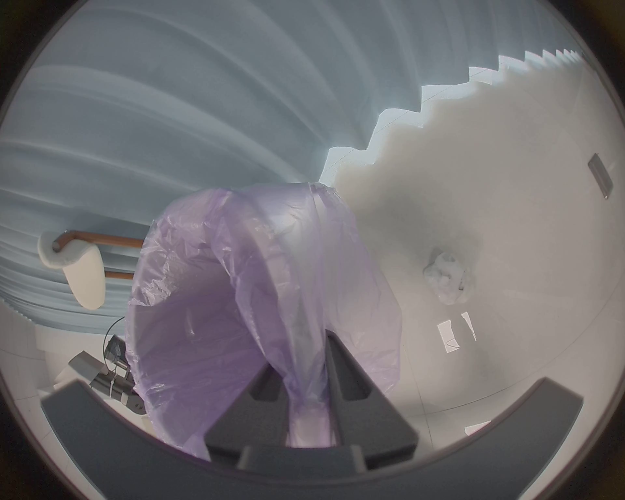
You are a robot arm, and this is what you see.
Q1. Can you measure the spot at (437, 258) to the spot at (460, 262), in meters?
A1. About 0.067 meters apart.

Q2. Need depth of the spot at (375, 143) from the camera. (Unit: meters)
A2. About 0.436 meters.

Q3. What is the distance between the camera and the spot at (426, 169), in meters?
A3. Depth: 0.344 meters.

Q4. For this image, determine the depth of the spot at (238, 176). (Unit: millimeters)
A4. That's 435 millimeters.

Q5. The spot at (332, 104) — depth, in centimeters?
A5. It's roughly 30.4 centimeters from the lens.

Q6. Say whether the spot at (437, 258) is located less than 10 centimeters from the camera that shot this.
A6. no

